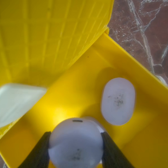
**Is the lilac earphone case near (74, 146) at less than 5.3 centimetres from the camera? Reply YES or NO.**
NO

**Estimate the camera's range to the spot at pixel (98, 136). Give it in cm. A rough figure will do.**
8 centimetres

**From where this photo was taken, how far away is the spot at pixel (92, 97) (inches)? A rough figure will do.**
6 inches

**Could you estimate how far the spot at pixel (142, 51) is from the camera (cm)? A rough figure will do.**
23 centimetres

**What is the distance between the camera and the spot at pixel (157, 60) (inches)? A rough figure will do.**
9 inches

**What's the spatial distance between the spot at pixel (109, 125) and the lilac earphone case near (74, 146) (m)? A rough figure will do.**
0.09 metres

